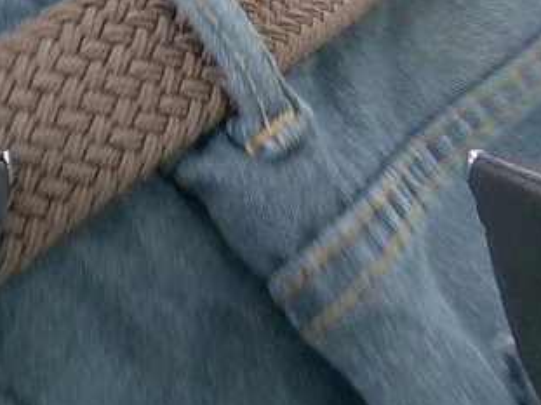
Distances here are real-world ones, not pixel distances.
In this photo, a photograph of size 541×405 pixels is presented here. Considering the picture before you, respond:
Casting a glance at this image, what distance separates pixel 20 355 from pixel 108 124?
3.7 centimetres

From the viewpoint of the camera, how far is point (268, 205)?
11.6 centimetres

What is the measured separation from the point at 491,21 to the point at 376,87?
0.054 metres

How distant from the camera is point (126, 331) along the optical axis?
4.26 inches

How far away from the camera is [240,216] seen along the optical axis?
11.5 centimetres

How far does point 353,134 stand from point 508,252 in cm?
4.9

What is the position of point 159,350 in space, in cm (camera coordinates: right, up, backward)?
(-1.8, -2.3, -11.0)

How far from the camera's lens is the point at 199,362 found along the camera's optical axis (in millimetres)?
114

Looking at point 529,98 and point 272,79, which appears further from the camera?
point 529,98

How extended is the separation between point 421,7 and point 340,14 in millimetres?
44

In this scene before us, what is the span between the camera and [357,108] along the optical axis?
0.473 ft

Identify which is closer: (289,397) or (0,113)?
(0,113)

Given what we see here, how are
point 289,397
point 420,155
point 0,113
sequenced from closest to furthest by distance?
point 0,113 → point 289,397 → point 420,155

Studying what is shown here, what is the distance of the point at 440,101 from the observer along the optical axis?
0.165 m

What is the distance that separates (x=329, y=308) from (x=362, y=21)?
71 mm

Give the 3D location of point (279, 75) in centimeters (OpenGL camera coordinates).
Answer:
(0.1, 2.2, -12.0)

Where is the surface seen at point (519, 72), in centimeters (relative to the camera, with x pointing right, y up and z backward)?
(6.4, 3.4, -18.4)

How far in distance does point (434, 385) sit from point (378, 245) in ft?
0.079

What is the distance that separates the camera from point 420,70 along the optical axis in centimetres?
16.6

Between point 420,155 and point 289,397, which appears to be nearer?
point 289,397

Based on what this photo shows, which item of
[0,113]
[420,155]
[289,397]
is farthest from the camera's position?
[420,155]

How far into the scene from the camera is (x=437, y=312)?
0.127 meters

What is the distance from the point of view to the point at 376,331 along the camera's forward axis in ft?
0.386
